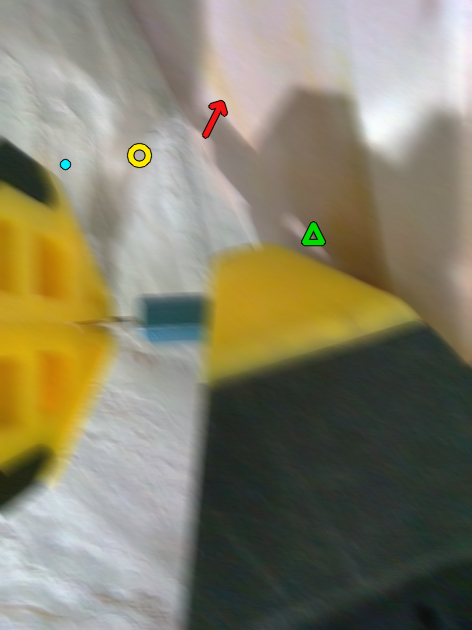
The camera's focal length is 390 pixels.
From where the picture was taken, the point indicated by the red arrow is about 3 inches away.
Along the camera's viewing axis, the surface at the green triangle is 4 inches out.
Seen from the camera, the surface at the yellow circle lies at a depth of 4 inches.
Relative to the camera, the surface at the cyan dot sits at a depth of 4 inches.
